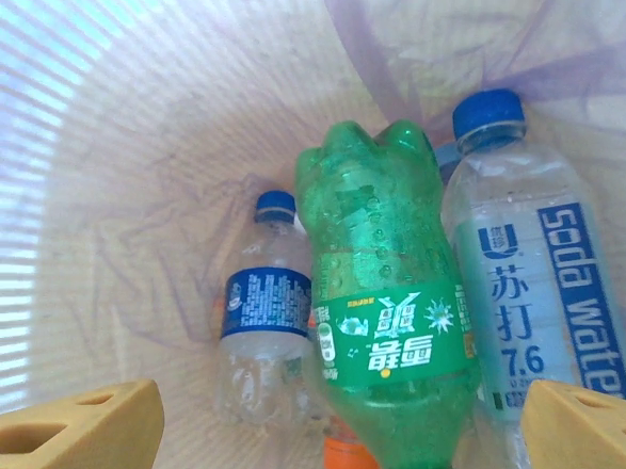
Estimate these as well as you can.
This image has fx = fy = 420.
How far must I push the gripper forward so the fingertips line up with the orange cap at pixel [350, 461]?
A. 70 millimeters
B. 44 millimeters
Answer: A.
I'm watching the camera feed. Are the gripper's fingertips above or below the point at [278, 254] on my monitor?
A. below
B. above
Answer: A.
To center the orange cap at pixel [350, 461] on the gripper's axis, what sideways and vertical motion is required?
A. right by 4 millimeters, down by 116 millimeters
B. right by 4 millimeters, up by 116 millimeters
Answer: A.
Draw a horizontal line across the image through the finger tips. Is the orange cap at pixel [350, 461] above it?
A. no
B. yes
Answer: A.
